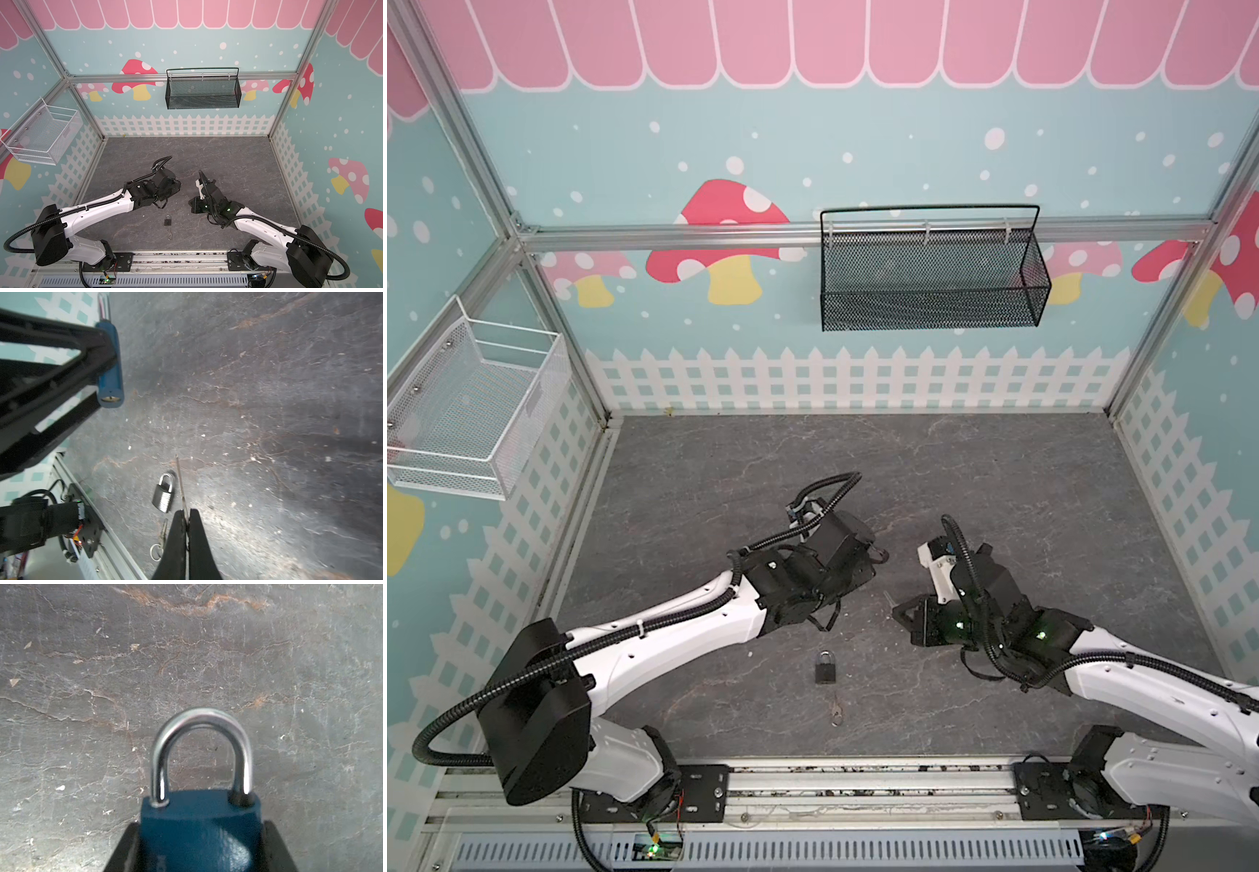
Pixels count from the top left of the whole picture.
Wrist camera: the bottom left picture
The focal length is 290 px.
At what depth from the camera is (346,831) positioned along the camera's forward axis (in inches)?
17.04

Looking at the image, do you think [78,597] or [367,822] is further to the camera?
[367,822]

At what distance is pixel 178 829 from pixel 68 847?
0.552 feet

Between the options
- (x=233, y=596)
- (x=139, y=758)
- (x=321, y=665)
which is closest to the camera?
(x=139, y=758)

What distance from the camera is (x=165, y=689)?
9.92 inches

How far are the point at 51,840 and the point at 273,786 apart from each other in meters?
0.227

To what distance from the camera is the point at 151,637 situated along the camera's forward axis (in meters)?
0.239

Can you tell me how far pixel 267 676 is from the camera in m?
0.321

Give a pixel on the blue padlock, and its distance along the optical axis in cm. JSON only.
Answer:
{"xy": [197, 855], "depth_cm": 8.9}

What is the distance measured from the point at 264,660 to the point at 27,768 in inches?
9.66

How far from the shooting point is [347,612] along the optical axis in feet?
1.320

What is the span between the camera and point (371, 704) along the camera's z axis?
0.455m

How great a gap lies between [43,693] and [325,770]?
0.353 m

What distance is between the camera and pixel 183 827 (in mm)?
87

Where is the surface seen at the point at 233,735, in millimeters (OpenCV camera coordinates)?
(13, 1, 87)

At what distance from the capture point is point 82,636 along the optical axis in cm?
20.8

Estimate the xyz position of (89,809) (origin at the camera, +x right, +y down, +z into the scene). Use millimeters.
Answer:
(-76, 55, 228)

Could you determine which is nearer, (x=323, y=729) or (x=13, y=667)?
(x=13, y=667)
